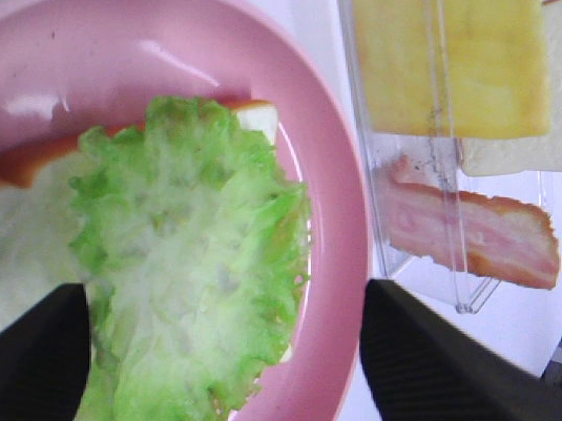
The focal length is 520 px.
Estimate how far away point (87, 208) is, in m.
0.141
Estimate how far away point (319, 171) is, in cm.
22.3
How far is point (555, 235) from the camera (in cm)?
22.2
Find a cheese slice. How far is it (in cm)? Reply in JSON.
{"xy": [464, 57], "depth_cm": 22.1}
